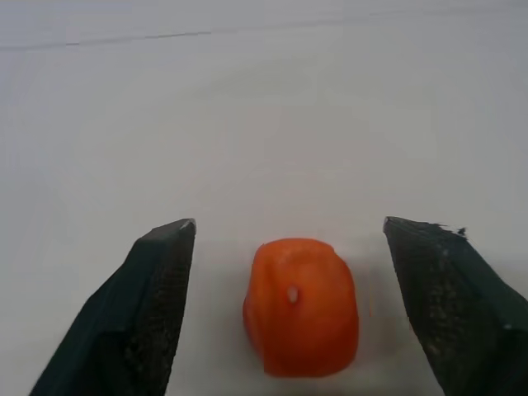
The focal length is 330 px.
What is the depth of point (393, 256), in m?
0.10
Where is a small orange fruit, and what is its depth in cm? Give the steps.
Location: (301, 321)
Edges: (300, 238), (300, 376)
Span in pixels = 376 - 238 = 138 px
Physical span ~ 3.8 cm
Distance = focal length * physical span / span in pixels = 330 * 3.8 / 138 = 9.1 cm
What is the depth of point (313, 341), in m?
0.08
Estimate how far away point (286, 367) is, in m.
0.08
